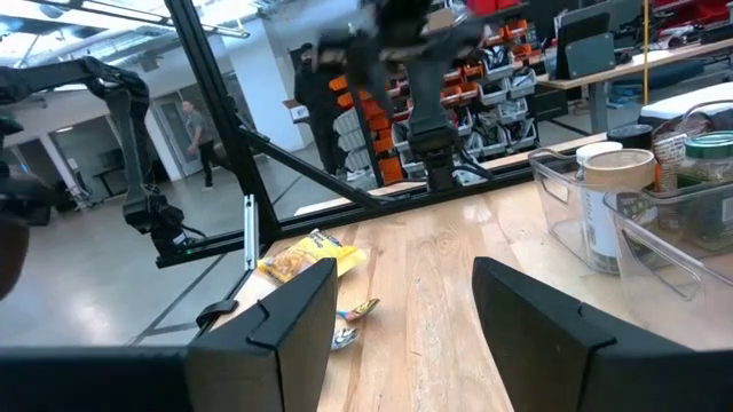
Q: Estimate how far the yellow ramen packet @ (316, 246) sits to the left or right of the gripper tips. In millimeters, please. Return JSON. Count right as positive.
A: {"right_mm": -86}
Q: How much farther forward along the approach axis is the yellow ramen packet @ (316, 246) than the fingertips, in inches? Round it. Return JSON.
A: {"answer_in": 15}
